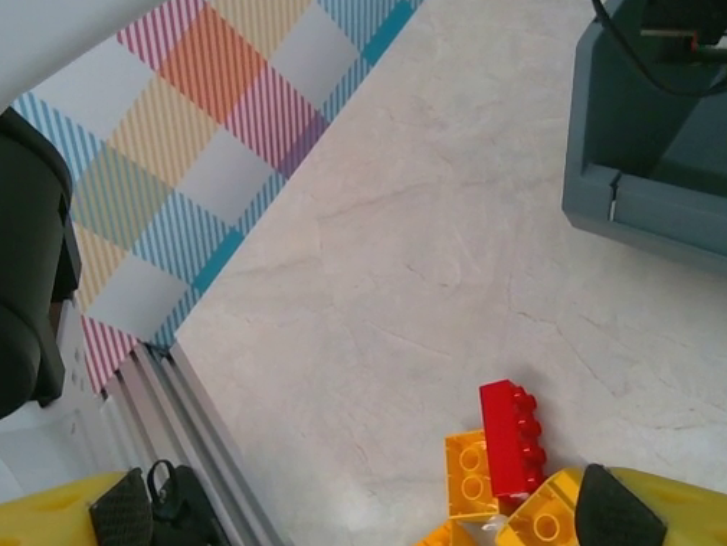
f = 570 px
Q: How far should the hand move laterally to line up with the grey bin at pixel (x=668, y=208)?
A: 6.1 in to the right
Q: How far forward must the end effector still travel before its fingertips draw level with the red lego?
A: about 6.9 in
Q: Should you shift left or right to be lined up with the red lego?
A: right
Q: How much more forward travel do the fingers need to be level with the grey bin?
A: about 8.0 in
